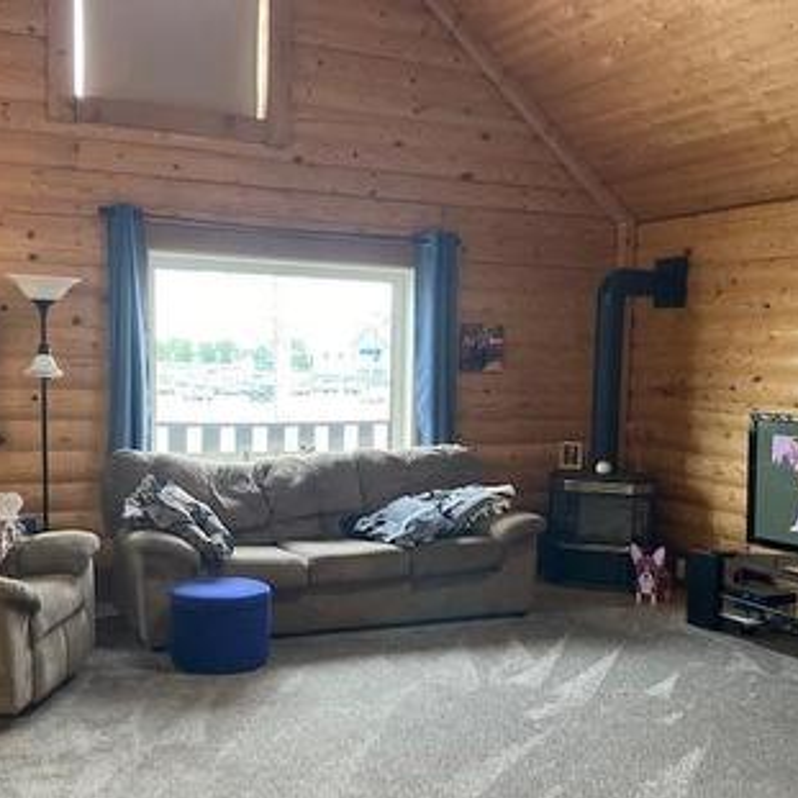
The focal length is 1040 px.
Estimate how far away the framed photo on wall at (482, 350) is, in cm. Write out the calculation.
Opposite edges: (482, 322), (482, 373)
Real size ≈ 31.7 cm
Size in the image = 373 - 322 = 51 px
Depth = focal length * real size / size in the image = 1040 * 31.7 / 51 = 646.4 cm
